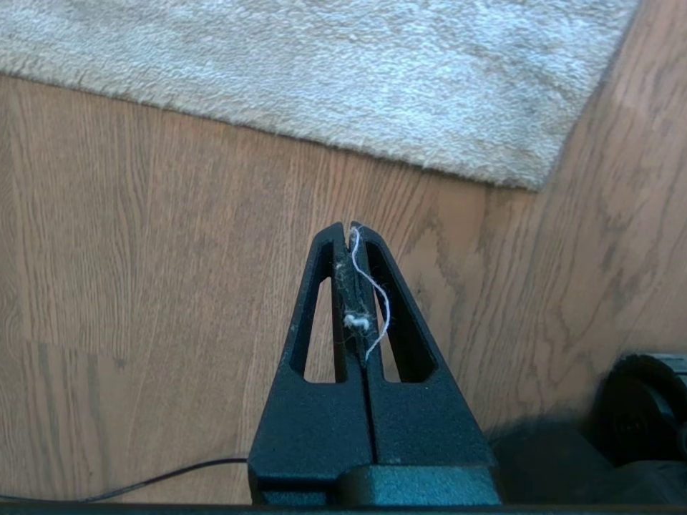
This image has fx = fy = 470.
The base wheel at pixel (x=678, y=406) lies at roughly 426 millimetres from the camera.
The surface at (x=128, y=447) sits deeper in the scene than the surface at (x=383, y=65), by 177 millimetres.
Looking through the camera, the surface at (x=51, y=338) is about 497 millimetres away.
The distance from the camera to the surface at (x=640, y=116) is 423 millimetres.
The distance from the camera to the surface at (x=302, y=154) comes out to 426 millimetres.
